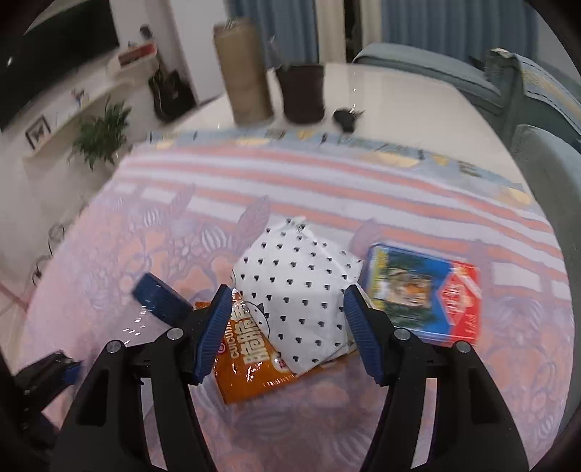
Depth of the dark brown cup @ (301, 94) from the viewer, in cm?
27.5 centimetres
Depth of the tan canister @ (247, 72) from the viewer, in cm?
25.7 centimetres
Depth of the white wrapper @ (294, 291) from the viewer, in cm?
13.1 centimetres
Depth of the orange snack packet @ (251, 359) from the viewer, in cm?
11.8 centimetres
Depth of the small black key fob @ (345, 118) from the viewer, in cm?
29.7 centimetres
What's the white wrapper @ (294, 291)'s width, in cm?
7.7 centimetres
